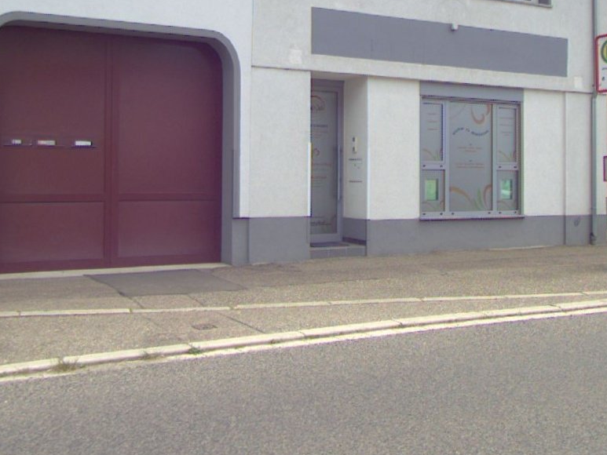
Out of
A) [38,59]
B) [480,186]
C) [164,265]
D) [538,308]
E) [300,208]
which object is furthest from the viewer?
[480,186]

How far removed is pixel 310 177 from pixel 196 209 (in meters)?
2.12

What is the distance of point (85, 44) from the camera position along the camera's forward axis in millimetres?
9580

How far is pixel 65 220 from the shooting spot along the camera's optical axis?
9.60 metres

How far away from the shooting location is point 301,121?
10861 millimetres

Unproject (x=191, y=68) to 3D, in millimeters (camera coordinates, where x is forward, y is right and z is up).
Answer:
(10353, -1543, 2079)

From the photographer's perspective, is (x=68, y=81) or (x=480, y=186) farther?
(x=480, y=186)

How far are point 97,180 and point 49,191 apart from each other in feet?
2.03

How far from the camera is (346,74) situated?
11751mm

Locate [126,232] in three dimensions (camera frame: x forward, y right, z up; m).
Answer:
(10.03, -2.32, -0.06)

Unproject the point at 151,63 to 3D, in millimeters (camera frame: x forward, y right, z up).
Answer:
(10050, -2036, 2085)

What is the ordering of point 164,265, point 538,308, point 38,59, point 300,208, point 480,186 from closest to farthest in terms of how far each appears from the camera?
1. point 538,308
2. point 38,59
3. point 164,265
4. point 300,208
5. point 480,186

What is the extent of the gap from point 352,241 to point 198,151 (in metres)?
2.68

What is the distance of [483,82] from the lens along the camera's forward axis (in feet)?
41.3

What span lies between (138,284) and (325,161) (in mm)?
4486

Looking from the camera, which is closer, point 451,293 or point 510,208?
point 451,293

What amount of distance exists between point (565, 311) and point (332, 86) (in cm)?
548

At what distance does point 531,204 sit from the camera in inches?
524

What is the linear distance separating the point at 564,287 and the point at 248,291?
357 cm

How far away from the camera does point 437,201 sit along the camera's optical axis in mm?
12303

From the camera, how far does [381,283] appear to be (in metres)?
8.94

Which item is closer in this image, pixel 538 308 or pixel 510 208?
pixel 538 308

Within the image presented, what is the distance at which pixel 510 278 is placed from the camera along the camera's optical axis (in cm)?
937
